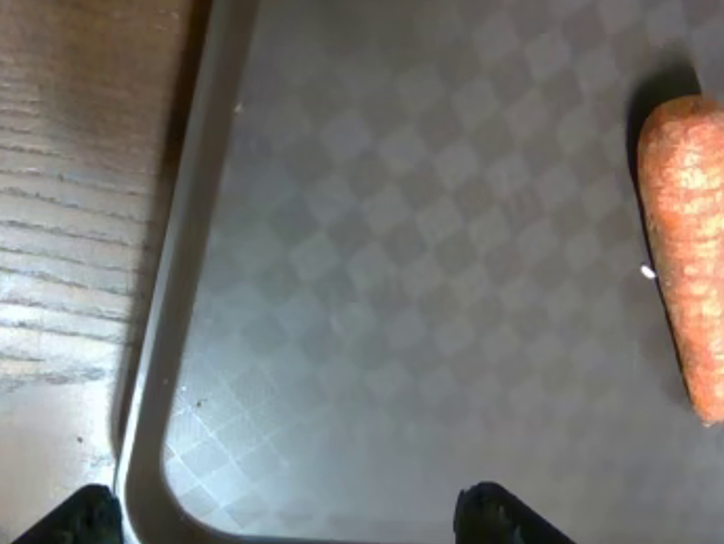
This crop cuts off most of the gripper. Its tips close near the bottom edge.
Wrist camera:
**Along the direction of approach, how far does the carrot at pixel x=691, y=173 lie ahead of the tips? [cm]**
11.4cm

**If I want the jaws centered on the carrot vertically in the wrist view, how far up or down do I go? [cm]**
Up by 1.5cm

